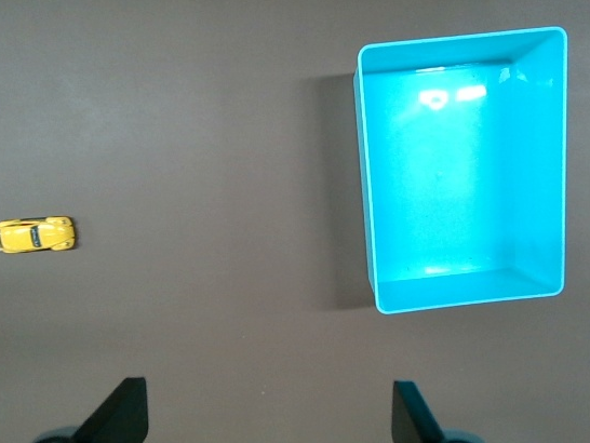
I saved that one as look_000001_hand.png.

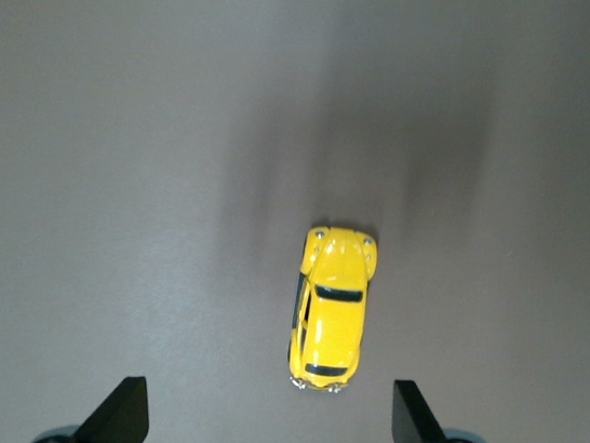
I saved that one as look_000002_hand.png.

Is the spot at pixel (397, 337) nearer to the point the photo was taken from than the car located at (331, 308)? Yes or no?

no

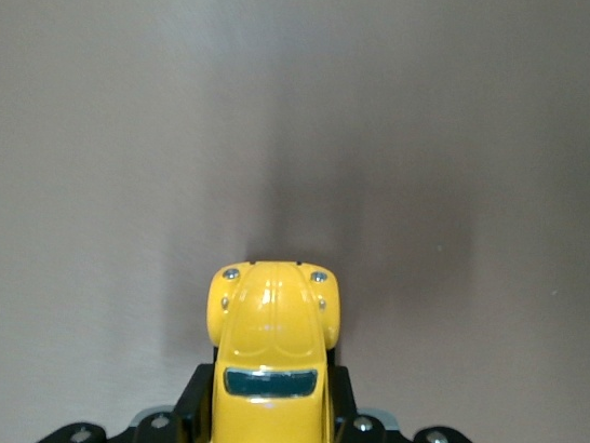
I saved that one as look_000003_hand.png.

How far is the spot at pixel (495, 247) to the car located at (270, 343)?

about 13.0 cm

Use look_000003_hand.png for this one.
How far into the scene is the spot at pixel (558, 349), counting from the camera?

about 20.1 cm

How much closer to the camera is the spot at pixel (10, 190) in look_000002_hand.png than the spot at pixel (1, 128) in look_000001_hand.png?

31.2 cm

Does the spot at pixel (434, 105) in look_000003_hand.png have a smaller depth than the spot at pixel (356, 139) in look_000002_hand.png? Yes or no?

yes

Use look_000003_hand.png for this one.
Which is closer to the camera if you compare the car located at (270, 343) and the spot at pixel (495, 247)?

the car located at (270, 343)

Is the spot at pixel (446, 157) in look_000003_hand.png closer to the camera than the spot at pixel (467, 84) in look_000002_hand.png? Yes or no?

yes

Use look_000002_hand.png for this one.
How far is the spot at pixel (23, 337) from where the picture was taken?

about 27.9 cm

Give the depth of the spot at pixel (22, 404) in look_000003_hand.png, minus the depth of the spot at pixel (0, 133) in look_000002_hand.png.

-8.2 cm

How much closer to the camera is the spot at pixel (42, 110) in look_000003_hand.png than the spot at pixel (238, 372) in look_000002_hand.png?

8.8 cm

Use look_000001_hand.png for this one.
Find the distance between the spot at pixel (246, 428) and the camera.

about 64.7 cm

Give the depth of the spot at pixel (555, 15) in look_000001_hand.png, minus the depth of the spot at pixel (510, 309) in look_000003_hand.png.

36.9 cm

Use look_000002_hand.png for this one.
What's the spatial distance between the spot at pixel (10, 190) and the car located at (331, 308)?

about 21.9 cm

